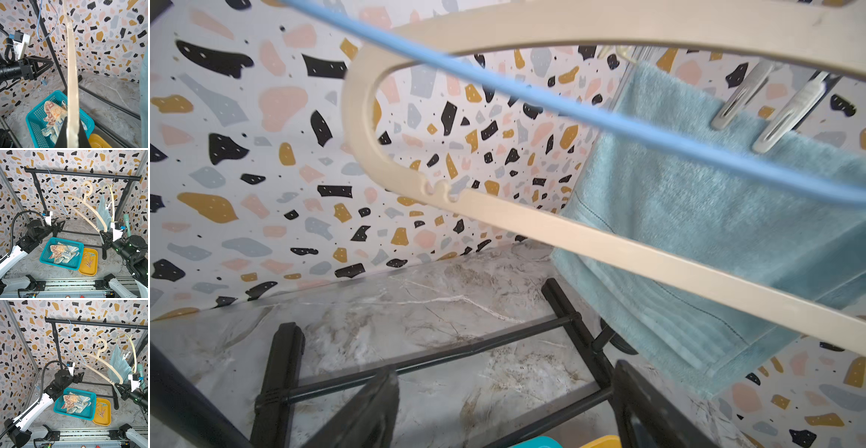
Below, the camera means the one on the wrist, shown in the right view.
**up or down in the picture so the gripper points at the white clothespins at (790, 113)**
The gripper should go up.

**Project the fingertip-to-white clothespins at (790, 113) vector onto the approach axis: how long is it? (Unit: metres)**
Roughly 0.180 m.

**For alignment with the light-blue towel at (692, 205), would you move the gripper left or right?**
Easy: right.

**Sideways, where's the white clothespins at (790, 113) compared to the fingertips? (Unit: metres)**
Best guess: 0.254 m right.

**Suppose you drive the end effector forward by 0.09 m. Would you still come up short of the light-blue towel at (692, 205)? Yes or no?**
Yes.

